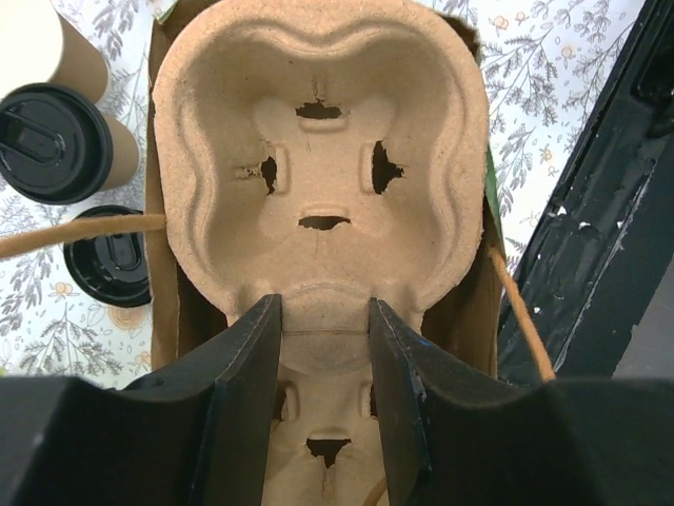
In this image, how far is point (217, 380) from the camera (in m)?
0.075

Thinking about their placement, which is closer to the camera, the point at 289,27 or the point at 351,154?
the point at 289,27

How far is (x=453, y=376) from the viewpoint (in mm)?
78

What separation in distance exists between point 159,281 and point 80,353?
0.351 metres

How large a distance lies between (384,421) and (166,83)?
0.377 feet

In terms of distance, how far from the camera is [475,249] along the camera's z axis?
5.44 inches

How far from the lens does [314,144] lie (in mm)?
169

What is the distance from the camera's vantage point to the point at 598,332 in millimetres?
401

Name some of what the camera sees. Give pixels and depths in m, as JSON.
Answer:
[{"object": "pulp cup tray", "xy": [317, 158], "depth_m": 0.171}, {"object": "black-lidded tan paper cup", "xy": [47, 142], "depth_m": 0.297}]

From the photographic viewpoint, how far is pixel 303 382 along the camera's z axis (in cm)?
18.9

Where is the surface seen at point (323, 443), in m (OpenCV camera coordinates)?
(-0.002, 0.088, 0.195)

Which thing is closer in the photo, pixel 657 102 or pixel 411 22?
pixel 411 22

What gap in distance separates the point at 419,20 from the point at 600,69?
36.3 cm

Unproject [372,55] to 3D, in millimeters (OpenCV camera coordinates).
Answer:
(14, -64, 130)

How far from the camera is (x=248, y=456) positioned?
87 mm

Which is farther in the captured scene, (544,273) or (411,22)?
(544,273)

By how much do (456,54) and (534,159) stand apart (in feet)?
1.024

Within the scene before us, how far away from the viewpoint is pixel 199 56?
124 mm
